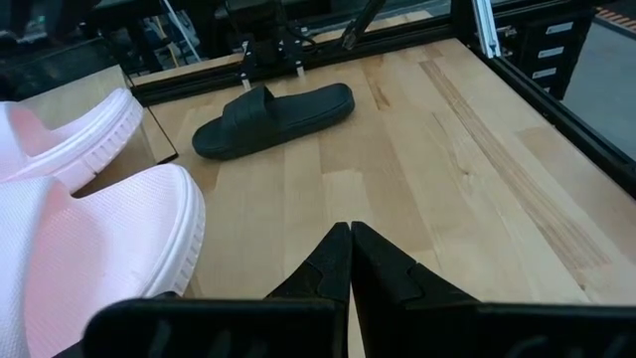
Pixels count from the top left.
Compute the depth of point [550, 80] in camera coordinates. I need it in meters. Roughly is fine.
0.65

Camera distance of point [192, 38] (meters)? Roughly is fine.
0.90

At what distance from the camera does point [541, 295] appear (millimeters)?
246

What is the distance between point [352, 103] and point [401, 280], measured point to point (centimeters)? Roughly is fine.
42

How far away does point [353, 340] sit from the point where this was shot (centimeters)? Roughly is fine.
25

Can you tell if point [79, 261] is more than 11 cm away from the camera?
Yes

